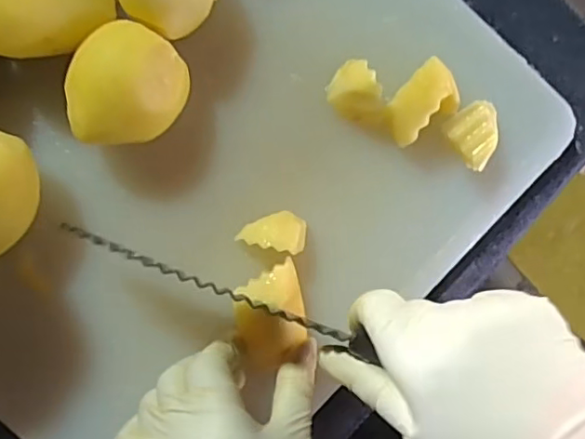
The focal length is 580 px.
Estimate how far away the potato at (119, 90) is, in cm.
29.2
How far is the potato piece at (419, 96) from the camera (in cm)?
30.7
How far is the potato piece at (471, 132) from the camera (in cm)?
31.5
